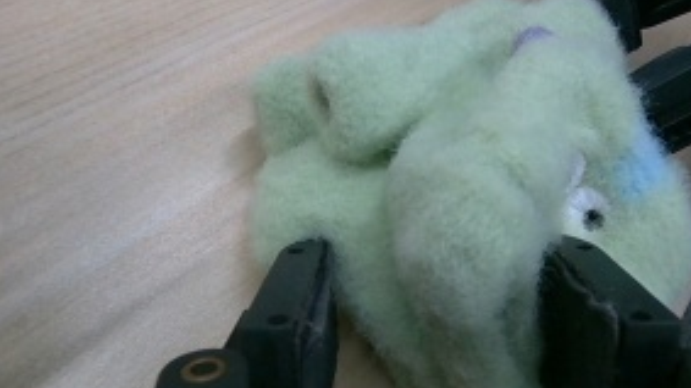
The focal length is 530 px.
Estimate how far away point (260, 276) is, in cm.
11.0
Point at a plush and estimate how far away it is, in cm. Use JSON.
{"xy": [462, 147], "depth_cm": 8.1}
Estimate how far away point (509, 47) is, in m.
0.102
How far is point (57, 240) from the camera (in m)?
0.099
